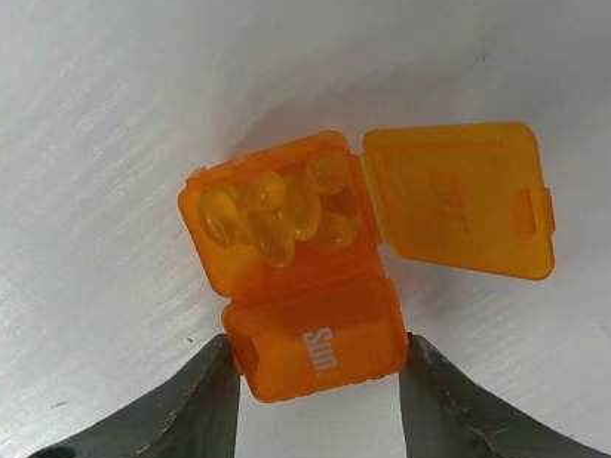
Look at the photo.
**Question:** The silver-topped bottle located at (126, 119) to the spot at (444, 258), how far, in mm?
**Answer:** not in frame

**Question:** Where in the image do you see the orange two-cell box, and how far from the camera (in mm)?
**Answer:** (307, 279), 128 mm

